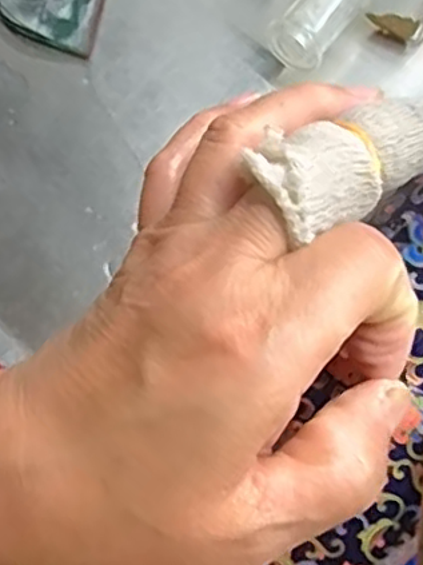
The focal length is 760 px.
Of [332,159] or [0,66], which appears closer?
[332,159]

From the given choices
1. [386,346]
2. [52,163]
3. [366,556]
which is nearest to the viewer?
[386,346]

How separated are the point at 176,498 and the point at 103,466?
18 millimetres

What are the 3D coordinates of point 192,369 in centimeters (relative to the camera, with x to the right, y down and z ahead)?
(-0.4, 1.9, 16.7)

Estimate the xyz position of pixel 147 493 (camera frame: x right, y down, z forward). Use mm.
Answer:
(-14, 46, 168)

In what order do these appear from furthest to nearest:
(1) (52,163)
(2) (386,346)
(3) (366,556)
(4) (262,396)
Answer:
(1) (52,163), (3) (366,556), (2) (386,346), (4) (262,396)

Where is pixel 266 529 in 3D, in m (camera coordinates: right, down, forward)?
(0.012, 0.056, 0.174)

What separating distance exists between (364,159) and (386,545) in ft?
0.358

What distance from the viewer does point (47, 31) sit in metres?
0.400

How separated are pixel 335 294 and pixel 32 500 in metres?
0.084

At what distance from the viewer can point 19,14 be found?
1.319 ft

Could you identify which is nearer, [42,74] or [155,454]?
[155,454]

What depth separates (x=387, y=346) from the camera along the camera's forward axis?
0.194m

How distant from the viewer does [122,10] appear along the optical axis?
1.347 feet

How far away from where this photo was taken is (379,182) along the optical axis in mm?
186

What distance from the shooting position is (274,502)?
0.574 ft

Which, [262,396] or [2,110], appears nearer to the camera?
[262,396]

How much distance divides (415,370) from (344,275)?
0.048m

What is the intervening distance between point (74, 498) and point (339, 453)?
0.062 metres

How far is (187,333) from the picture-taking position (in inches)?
6.70

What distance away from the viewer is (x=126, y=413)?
171 mm

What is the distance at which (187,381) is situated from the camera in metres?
0.167

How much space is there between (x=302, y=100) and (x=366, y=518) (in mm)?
115
